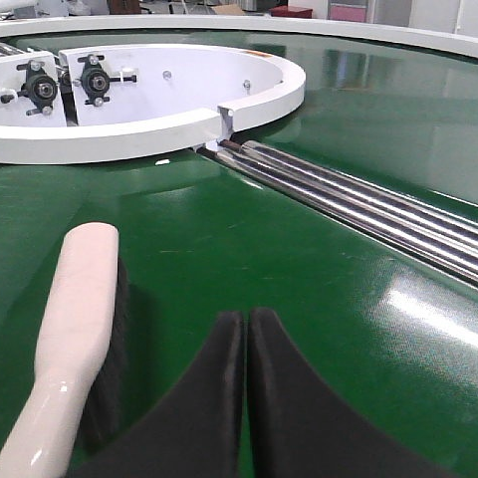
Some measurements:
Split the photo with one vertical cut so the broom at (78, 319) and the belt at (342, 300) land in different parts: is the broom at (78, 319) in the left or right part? Left
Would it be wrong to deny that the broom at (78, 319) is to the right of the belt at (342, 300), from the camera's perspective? No
